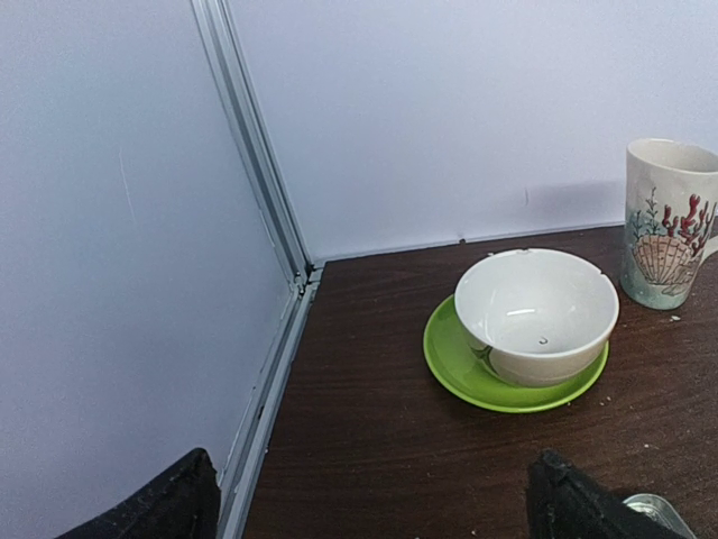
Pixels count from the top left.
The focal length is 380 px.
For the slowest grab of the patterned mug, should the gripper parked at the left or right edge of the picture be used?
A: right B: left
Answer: B
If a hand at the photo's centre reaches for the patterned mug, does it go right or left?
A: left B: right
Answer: B
